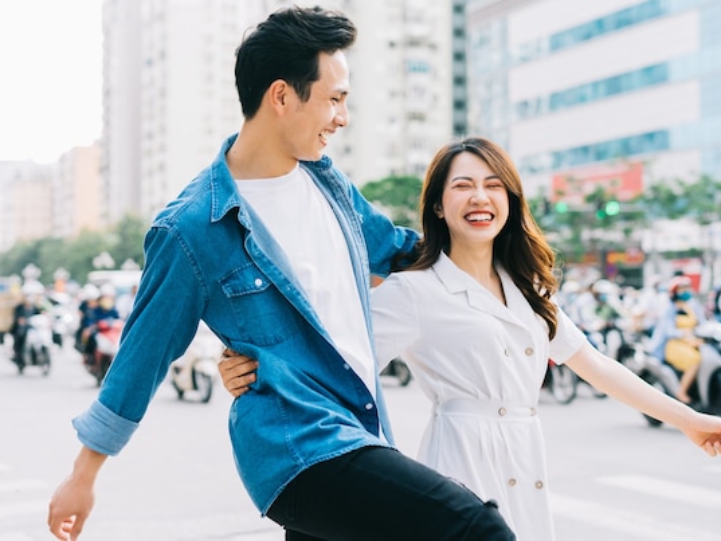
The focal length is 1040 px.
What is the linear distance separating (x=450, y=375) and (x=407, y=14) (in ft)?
256

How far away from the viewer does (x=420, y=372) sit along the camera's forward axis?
2.69 m

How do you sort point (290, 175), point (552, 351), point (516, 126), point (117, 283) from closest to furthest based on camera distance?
1. point (290, 175)
2. point (552, 351)
3. point (117, 283)
4. point (516, 126)

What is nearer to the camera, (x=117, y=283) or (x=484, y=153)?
(x=484, y=153)

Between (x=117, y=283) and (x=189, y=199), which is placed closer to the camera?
(x=189, y=199)

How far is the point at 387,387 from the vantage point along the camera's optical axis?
50.2 feet

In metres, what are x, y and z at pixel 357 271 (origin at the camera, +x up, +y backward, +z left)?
(0.00, -2.33, 0.01)

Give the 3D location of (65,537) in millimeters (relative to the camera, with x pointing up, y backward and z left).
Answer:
(-555, -2177, 613)

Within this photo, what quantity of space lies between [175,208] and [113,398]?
0.41 metres

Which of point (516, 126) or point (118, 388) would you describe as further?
point (516, 126)

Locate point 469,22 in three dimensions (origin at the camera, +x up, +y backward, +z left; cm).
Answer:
(1525, -6388, -668)

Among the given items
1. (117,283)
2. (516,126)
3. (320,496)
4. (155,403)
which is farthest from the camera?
(516,126)

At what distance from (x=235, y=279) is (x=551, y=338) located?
1009mm

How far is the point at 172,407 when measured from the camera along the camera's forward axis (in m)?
12.8

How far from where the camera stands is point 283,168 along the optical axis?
2.35 m

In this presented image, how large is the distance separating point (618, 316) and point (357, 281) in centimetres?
1290

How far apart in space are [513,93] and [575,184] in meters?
19.1

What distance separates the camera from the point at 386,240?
106 inches

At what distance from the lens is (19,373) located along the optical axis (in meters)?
19.1

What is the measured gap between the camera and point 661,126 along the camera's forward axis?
49.4 meters

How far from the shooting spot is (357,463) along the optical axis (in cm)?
197

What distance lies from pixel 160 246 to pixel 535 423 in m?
1.07

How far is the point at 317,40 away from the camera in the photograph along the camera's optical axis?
2235 mm
